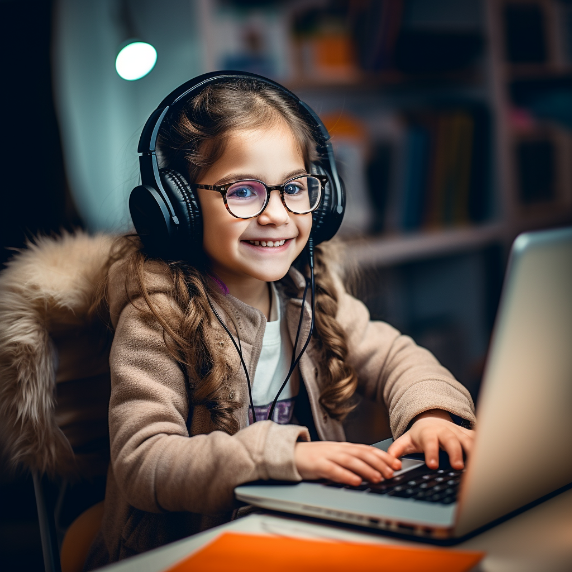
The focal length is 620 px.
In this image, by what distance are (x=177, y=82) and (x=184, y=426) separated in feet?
4.58

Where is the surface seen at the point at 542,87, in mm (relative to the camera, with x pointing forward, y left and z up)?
(2602, -1070, 828)

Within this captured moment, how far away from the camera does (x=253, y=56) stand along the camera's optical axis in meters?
1.91

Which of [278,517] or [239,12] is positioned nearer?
[278,517]

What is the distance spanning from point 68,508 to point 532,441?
0.70m

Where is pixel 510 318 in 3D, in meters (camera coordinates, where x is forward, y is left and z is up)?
(0.44, -0.16, -0.02)

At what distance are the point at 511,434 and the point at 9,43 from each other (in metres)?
1.61

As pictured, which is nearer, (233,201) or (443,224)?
(233,201)

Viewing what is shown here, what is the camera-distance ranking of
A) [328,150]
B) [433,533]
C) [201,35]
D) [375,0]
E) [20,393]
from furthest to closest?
1. [375,0]
2. [201,35]
3. [328,150]
4. [20,393]
5. [433,533]

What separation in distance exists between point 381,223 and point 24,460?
1.67m

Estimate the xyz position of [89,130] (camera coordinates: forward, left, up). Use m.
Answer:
(2.04, 0.64, 0.51)

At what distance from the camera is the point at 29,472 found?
2.71 feet

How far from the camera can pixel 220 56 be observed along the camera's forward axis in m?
1.83

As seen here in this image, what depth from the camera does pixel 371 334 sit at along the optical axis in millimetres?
992

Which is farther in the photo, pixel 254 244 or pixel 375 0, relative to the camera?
pixel 375 0

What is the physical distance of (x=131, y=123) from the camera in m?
2.09

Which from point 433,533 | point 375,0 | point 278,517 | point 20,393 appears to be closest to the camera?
point 433,533

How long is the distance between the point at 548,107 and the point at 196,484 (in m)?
2.42

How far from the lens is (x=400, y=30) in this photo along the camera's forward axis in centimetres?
214

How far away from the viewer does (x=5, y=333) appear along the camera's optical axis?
0.79m

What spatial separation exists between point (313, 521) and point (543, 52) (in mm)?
2506

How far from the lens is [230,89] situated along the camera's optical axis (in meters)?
0.89

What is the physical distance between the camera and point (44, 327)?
2.67ft
